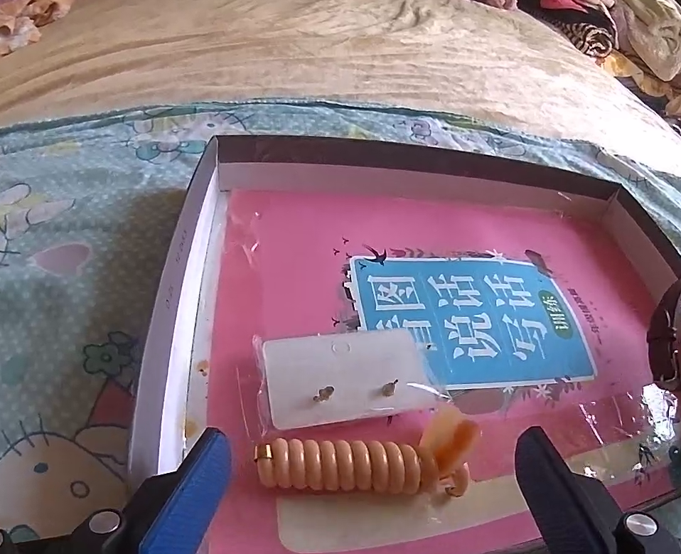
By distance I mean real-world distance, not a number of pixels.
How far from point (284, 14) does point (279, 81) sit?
13.77 inches

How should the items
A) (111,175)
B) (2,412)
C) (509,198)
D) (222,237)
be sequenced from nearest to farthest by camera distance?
(2,412) < (222,237) < (111,175) < (509,198)

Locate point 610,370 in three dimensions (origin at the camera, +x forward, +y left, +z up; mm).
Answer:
(198, -144, -47)

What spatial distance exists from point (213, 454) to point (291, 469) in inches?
1.73

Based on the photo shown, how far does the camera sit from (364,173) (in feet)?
0.885

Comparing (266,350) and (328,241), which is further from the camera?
(328,241)

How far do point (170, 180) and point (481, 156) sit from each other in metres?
0.202

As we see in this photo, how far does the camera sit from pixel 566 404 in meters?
0.181

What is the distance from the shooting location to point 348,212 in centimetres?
26.0

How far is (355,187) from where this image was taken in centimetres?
27.3

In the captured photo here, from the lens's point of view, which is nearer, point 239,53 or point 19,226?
point 19,226

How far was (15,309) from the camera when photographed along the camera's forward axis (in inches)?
6.90

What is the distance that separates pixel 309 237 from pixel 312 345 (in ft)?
0.270

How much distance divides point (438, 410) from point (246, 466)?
0.080 m

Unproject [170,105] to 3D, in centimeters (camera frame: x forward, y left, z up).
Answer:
(34.0, 14.7, 15.1)

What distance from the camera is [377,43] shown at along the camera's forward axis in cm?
55.0

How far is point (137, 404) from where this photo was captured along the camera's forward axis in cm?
11.9

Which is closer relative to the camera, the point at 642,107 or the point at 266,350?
the point at 266,350

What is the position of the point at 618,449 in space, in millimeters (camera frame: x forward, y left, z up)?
(164, -130, -79)

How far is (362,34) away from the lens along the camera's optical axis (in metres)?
0.599

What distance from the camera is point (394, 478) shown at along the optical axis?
136mm

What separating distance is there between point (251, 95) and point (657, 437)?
1.322 feet

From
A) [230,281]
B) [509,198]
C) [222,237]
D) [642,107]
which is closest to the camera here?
[230,281]
